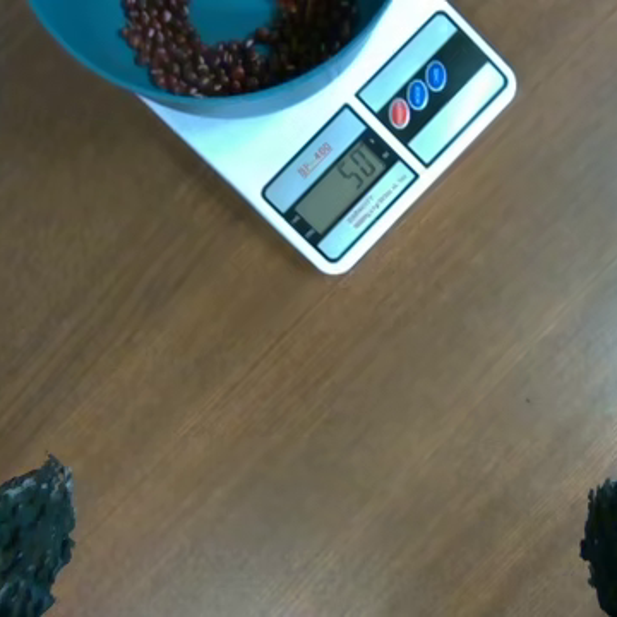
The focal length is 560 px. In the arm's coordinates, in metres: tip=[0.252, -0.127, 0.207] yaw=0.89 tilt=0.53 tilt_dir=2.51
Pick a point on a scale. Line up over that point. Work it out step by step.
Scale: pixel (331, 161)
Going straight down, the gripper lands at: (346, 397)
Gap right in the picture ≈ -0.009 m
Gap up in the picture ≈ 0.128 m
Picture right, in the arm's axes = (cos(yaw), sin(yaw)) = (cos(0.89), sin(0.89)) = (0.629, 0.777)
Picture up, in the arm's axes = (-sin(yaw), cos(yaw)) = (-0.777, 0.629)
Move = gap right · picture right + gap up · picture up = -0.009 · (0.629, 0.777) + 0.128 · (-0.777, 0.629) = (-0.105, 0.074) m
Target = tip + move = (0.252, -0.127) + (-0.105, 0.074) = (0.147, -0.053) m
Length of the move = √((-0.105)² + 0.074²) = 0.128 m
Lined up to begin with (within 0.02 m)? 0.128 ≥ 0.02, so no
